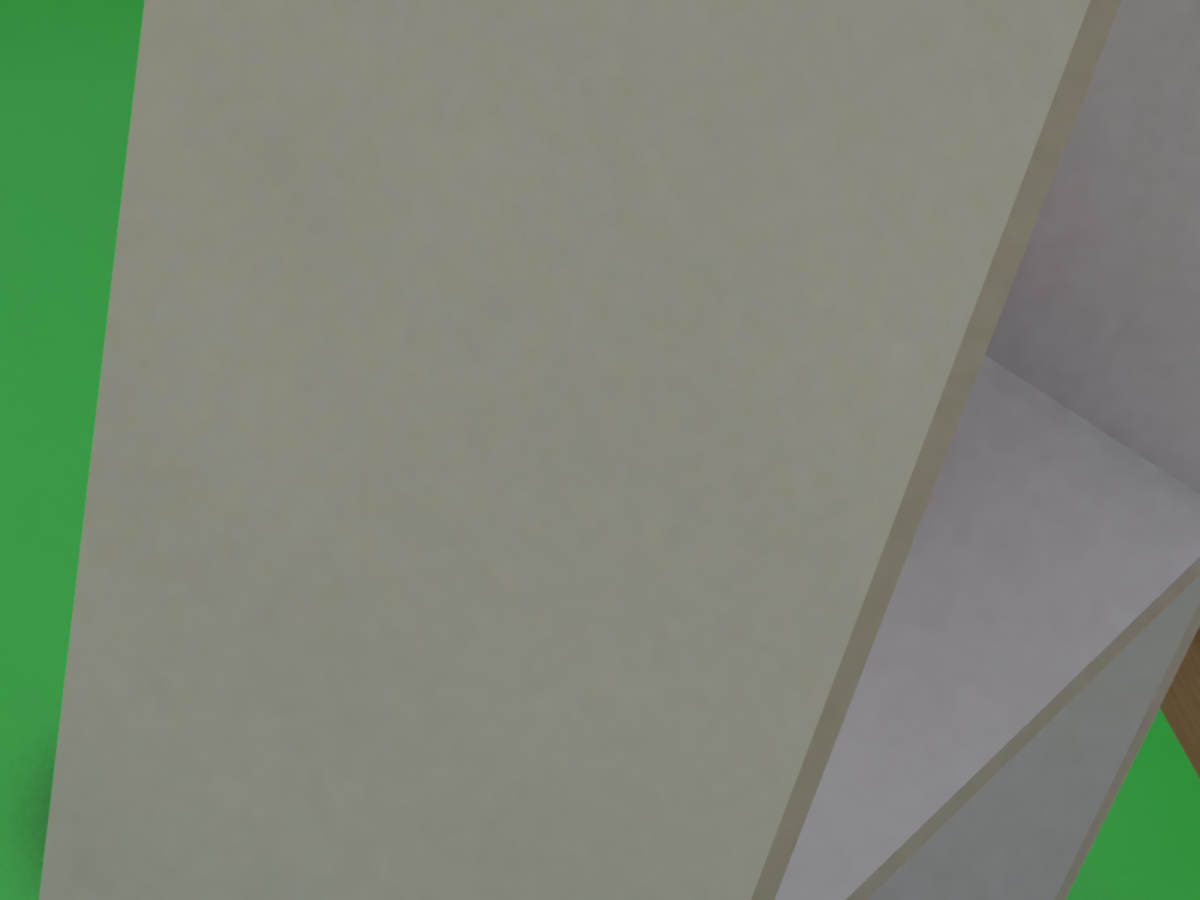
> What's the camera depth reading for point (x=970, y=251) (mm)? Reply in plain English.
About 441 millimeters.
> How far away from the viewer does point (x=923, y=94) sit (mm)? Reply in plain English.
Maybe 434 millimeters.
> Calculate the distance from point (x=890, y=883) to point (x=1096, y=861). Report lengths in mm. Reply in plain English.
Straight line: 162 millimeters.
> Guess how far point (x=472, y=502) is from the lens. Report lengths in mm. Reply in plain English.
The depth is 541 millimeters.
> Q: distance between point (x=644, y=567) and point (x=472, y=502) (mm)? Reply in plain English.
Best guess: 39 millimeters.
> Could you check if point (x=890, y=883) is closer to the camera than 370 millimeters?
No
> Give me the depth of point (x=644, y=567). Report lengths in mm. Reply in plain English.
The depth is 519 millimeters.
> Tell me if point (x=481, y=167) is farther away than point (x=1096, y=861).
No
